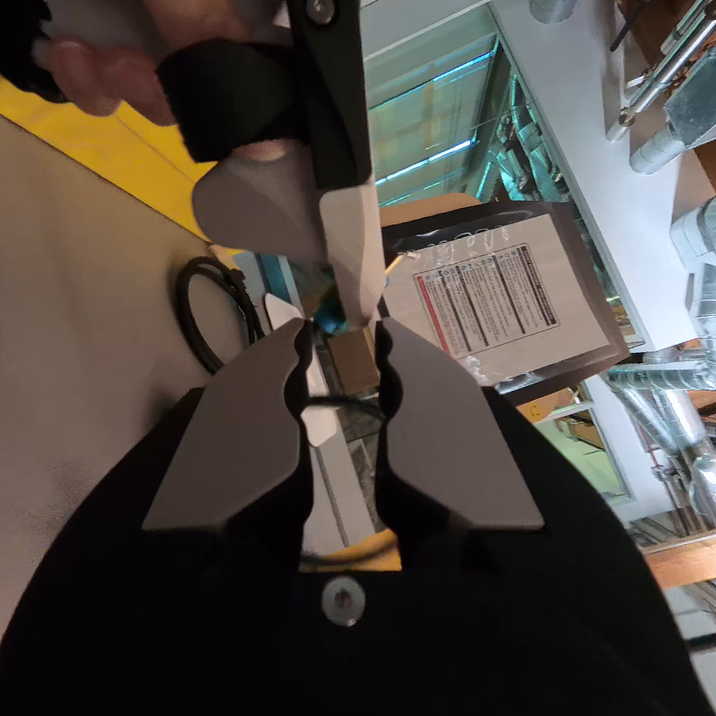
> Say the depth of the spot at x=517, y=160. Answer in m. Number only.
4.021
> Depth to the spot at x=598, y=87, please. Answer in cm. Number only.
266.3
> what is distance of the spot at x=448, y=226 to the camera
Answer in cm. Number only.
51.9
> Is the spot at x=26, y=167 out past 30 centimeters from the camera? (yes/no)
No.
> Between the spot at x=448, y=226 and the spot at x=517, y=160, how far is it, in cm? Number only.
434.4
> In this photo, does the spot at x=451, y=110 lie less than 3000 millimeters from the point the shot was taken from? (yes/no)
No.
